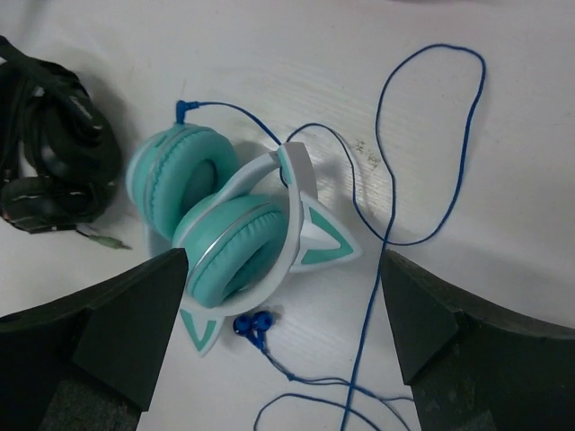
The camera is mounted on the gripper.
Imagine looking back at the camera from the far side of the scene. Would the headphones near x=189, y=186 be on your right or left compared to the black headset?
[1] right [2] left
2
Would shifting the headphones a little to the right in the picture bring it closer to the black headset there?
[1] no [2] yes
1
